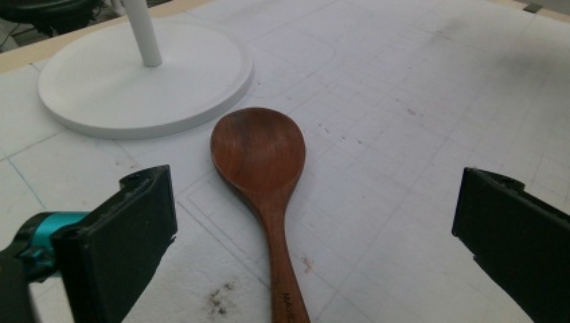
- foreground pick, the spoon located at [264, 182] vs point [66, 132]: the spoon located at [264, 182]
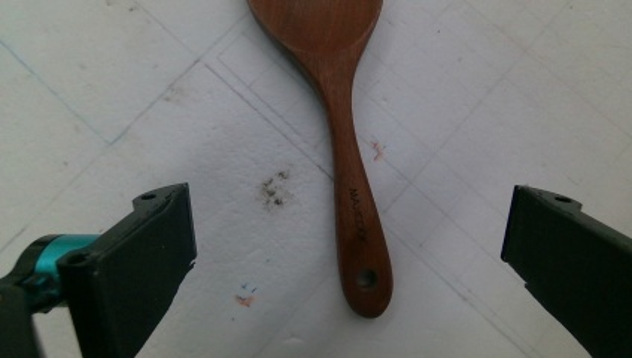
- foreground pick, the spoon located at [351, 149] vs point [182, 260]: point [182, 260]
